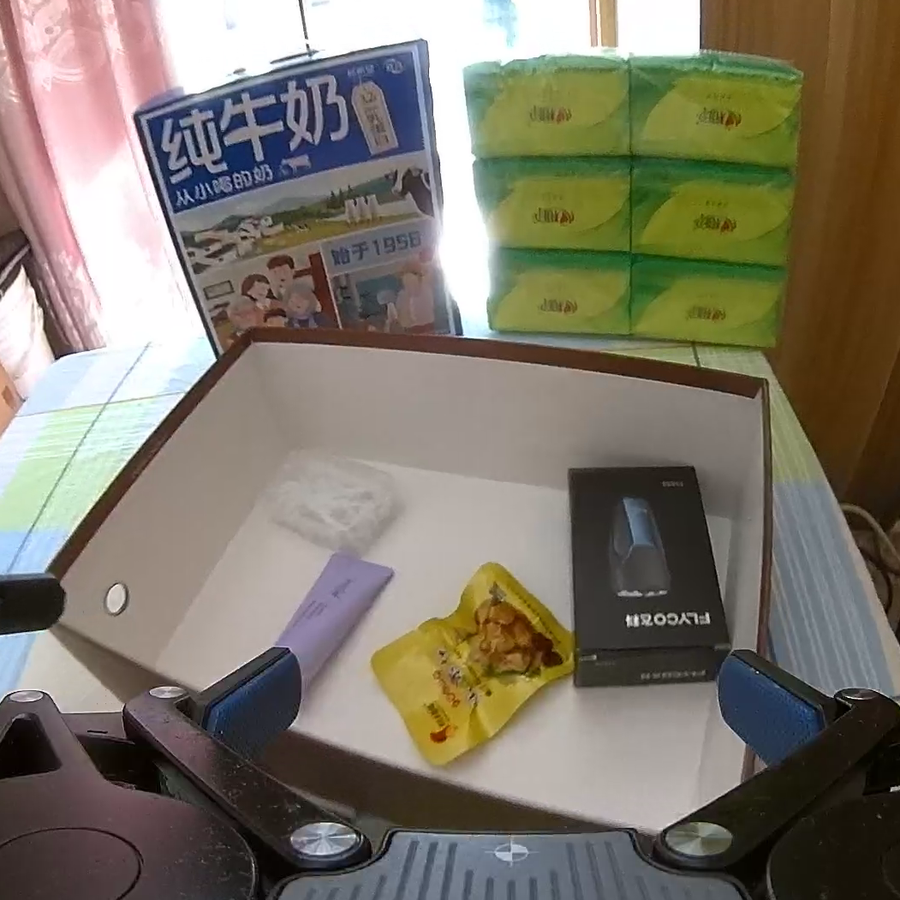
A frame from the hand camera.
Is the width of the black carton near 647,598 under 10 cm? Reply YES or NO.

YES

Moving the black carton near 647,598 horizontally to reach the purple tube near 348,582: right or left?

left

